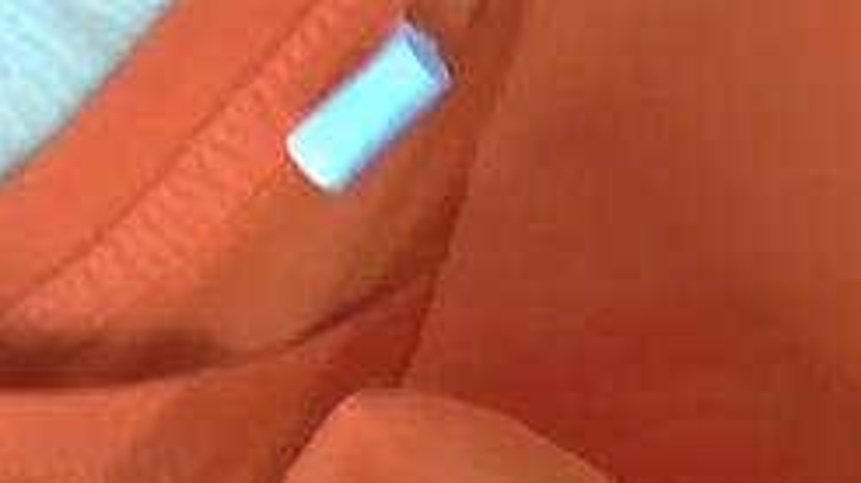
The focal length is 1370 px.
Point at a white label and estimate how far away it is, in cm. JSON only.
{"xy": [369, 110], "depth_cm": 19.8}
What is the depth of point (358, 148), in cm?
20.1
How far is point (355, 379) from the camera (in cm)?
23.4
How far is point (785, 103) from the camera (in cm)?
22.0
